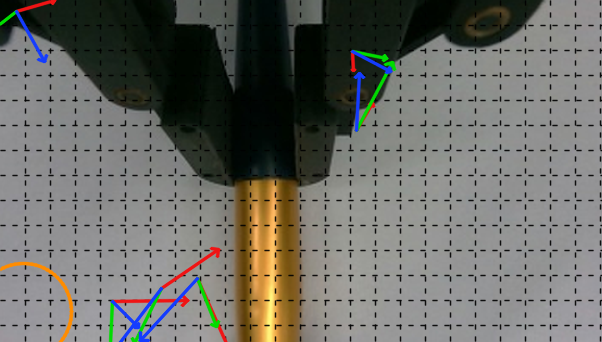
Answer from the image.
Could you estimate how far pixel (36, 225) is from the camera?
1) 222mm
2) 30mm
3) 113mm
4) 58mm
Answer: 3)
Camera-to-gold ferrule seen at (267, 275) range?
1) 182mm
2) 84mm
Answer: 2)
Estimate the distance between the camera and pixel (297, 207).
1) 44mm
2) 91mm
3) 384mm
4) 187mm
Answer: 2)
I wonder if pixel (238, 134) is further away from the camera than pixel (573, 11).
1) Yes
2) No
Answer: 2)
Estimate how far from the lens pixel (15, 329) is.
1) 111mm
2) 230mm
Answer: 1)
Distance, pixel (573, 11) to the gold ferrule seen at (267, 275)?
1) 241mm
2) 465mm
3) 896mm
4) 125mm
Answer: 4)
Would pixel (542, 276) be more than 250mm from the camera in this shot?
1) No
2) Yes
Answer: 1)
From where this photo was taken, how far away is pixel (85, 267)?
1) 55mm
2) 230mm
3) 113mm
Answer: 3)
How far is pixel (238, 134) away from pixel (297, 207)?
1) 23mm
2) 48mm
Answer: 1)
